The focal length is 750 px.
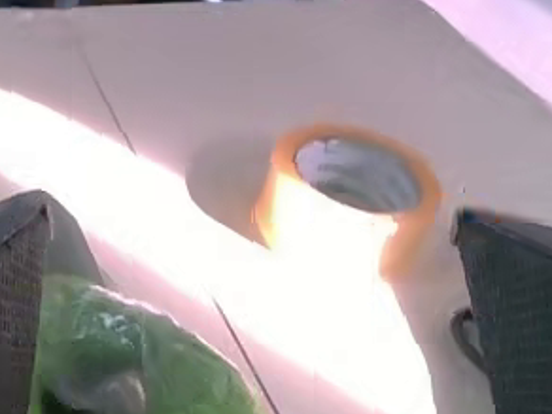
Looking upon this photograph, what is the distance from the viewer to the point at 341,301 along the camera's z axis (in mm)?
430

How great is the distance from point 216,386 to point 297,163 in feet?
1.064

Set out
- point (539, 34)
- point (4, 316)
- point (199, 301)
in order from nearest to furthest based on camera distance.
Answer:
point (4, 316) → point (199, 301) → point (539, 34)

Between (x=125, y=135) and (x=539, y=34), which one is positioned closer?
(x=125, y=135)

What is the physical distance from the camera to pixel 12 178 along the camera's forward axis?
0.446 metres

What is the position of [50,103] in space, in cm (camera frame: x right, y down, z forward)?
(-16.1, -7.4, 51.8)

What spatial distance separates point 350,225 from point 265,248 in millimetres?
55

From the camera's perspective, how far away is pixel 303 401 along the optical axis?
0.372 meters

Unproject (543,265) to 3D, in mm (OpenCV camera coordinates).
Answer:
(28, 6, 83)

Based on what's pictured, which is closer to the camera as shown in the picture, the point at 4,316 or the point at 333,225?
the point at 4,316

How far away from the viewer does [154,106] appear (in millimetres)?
543

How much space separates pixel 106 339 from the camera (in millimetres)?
156

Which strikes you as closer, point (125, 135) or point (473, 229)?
point (473, 229)

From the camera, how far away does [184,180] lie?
483 millimetres

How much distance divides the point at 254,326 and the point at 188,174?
128 mm

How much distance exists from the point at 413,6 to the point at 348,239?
1.519 feet

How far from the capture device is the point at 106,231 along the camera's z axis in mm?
431

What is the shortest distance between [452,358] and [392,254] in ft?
0.228

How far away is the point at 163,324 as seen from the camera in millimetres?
162

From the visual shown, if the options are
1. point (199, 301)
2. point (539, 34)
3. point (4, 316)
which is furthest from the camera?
point (539, 34)

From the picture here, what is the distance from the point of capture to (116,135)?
505mm

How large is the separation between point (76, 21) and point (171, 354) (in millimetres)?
523

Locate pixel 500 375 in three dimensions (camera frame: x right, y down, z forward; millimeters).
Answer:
(27, 20, 94)
